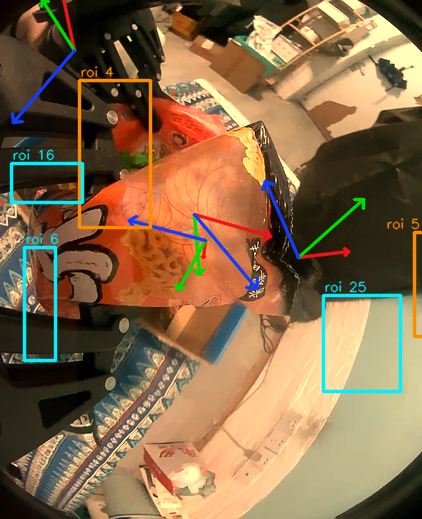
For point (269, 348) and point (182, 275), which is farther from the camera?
Point (269, 348), it's more distant.

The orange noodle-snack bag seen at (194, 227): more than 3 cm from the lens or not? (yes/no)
yes

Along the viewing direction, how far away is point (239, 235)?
6.8 cm or so.

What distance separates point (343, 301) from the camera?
The camera is 71.0 cm from point (343, 301).

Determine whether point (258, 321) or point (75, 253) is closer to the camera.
Point (75, 253).

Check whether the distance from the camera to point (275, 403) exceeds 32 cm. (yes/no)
yes

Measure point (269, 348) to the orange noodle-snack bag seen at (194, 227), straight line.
It comes to 90.9 cm.

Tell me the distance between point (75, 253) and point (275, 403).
Around 81.1 cm, point to point.

